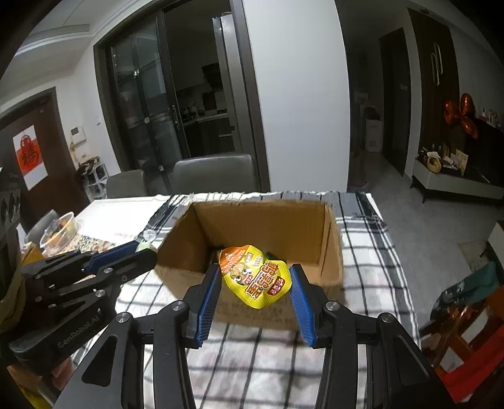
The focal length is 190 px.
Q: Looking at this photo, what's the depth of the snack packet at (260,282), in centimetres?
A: 10.8
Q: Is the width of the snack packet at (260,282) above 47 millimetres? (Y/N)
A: N
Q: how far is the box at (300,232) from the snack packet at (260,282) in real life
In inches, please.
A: 8.8
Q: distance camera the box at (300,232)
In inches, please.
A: 12.6
